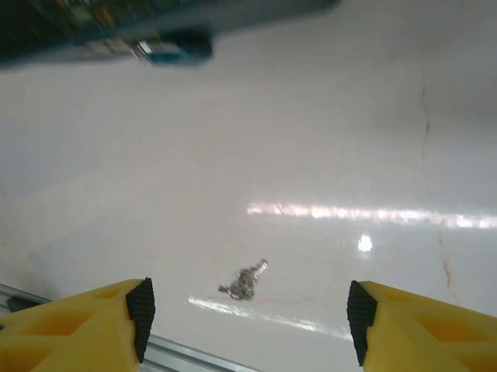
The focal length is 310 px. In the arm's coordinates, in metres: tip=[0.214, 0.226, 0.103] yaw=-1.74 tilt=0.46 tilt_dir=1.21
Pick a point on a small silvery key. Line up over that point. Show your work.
Small silvery key: at (241, 290)
Going straight down, the gripper lands at: (323, 192)
Error right in the image ≈ -0.054 m
Error up in the image ≈ -0.090 m
Image right, in the arm's axes = (cos(yaw), sin(yaw)) = (cos(-1.74), sin(-1.74)) = (-0.168, -0.986)
Image up, in the arm's axes = (-sin(yaw), cos(yaw)) = (0.986, -0.168)
Move = error right · image right + error up · image up = -0.054 · (-0.168, -0.986) + (-0.090) · (0.986, -0.168) = (-0.080, 0.068) m
Goal = tip + move = (0.214, 0.226) + (-0.080, 0.068) = (0.134, 0.294) m
Distance to move = √((-0.080)² + 0.068²) = 0.105 m
Lined up to begin with (within 0.02 m)? 0.105 ≥ 0.02, so no
